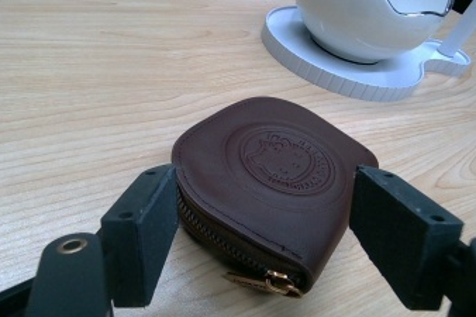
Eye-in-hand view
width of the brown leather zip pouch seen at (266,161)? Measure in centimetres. About 8.4 cm across.
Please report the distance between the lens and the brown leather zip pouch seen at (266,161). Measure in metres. Around 0.147 m.
